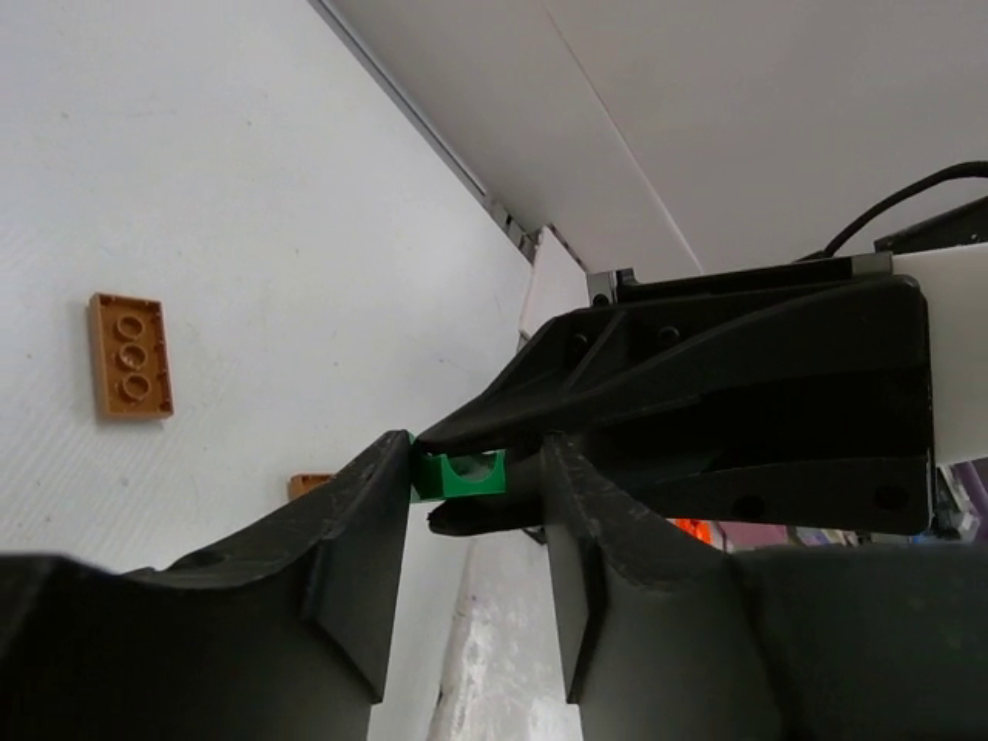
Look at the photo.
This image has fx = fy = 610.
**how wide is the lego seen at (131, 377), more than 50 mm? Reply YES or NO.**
NO.

